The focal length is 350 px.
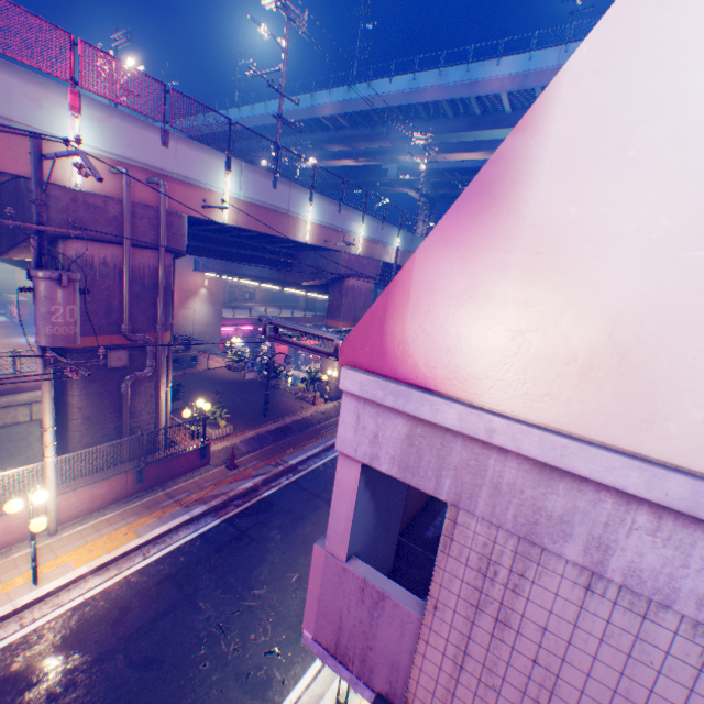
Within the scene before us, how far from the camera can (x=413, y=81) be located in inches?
1305

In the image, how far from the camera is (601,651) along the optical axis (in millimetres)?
2152

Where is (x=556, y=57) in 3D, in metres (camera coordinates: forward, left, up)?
(27.03, -15.67, 22.60)

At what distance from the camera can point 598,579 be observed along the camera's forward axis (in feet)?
6.96

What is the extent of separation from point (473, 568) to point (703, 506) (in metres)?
1.42

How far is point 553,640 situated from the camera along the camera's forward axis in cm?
230

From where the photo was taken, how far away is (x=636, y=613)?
2.04m

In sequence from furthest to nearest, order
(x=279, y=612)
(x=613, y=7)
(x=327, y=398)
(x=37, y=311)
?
(x=327, y=398) > (x=279, y=612) > (x=37, y=311) > (x=613, y=7)

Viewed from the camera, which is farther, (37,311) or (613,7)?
(37,311)

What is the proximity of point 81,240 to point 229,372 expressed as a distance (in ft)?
51.0

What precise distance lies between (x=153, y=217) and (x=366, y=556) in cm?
1194

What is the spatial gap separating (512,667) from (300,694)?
6.85 meters

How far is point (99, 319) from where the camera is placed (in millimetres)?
10820

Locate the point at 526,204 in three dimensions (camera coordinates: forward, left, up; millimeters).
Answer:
(2139, -1059, 899)

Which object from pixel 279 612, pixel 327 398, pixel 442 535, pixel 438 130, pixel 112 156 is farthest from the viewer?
pixel 438 130

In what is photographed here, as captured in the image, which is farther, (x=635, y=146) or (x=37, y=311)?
(x=37, y=311)

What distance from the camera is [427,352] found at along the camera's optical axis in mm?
2586

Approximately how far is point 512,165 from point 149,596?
11.2m

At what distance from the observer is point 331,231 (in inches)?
787

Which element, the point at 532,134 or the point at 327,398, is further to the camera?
the point at 327,398

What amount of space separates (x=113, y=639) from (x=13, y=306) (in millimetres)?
33392

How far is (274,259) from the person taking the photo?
21062mm

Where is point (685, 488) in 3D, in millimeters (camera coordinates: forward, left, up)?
(1788, -1696, -696)
